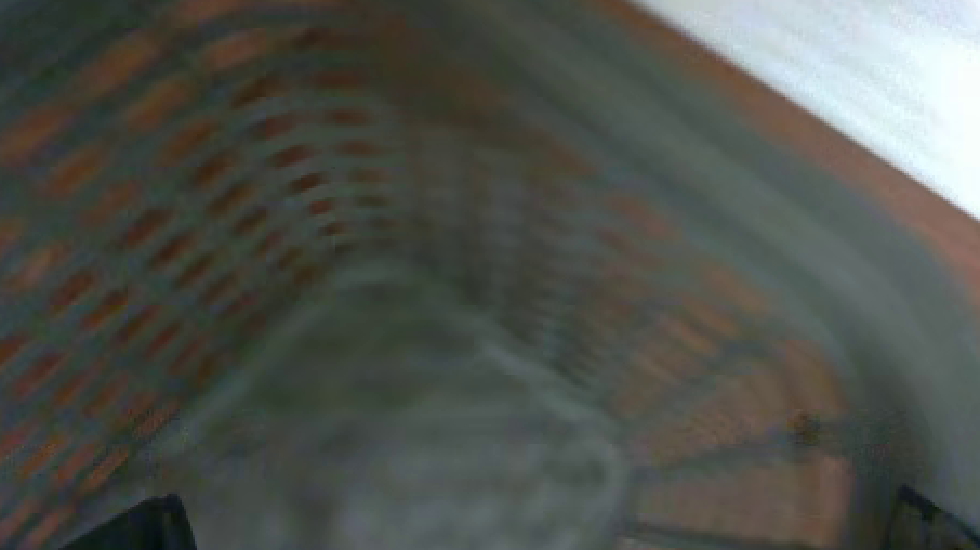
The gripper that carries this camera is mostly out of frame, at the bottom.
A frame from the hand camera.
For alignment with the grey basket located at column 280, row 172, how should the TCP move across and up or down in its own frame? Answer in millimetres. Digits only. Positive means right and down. [-120, 24]
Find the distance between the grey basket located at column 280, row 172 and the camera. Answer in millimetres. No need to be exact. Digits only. 318
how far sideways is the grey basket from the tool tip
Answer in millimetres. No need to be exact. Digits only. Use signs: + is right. -120
